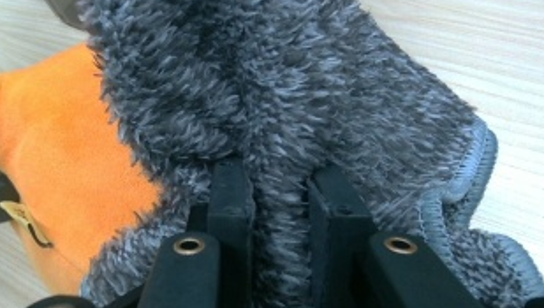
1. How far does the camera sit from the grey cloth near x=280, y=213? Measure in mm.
89
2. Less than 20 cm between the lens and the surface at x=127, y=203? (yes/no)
yes
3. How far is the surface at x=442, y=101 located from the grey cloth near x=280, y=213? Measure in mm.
67
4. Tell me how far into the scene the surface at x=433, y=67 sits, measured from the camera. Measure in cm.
26.5
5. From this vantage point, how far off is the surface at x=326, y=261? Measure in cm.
7.8
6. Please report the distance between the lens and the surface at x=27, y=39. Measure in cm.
30.7
